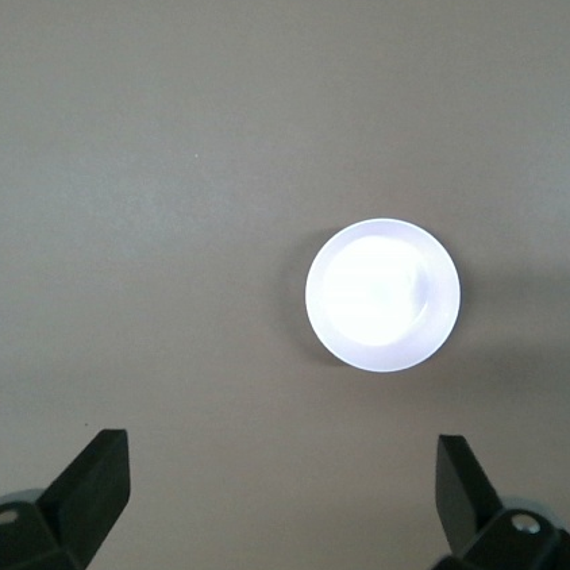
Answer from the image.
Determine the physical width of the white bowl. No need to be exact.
Roughly 5 inches
